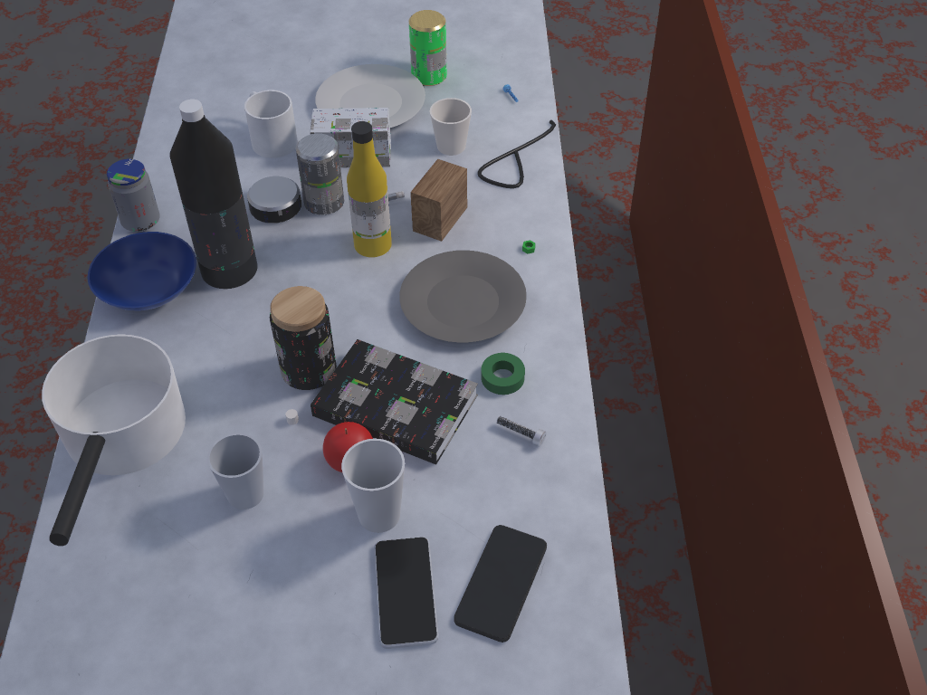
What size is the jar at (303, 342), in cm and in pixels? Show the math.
Physical span ~ 15.0 cm
Opposite edges: (294, 287), (311, 389)
Apparent span = sqrt((311 - 294)**2 + (389 - 287)**2) = 103 px
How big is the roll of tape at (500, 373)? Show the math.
Physical span ~ 6.0 cm
Opposite edges: (482, 373), (524, 373)
Apparent span = 524 - 482 = 42 px
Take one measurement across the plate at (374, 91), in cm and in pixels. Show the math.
Physical span ~ 18.9 cm
Opposite edges: (326, 79), (422, 104)
Apparent span = sqrt((422 - 326)**2 + (104 - 79)**2) = 99 px
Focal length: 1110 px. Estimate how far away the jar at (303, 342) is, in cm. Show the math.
Distance = focal length * physical span / apparent span = 1110 * 15.0 / 103 = 161.7 cm
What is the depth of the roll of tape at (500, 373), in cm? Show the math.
Distance = focal length * physical span / apparent span = 1110 * 6.0 / 42 = 158.6 cm
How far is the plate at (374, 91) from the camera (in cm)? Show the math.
Distance = focal length * physical span / apparent span = 1110 * 18.9 / 99 = 211.9 cm
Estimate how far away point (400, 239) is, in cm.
177.2
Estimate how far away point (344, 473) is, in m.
1.341
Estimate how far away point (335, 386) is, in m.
1.542
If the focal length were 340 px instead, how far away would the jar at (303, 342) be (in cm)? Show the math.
Distance = focal length * physical span / apparent span = 340 * 15.0 / 103 = 49.5 cm
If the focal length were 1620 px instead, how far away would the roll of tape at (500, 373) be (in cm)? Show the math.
Distance = focal length * physical span / apparent span = 1620 * 6.0 / 42 = 231.4 cm
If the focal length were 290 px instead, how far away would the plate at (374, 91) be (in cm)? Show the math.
Distance = focal length * physical span / apparent span = 290 * 18.9 / 99 = 55.4 cm
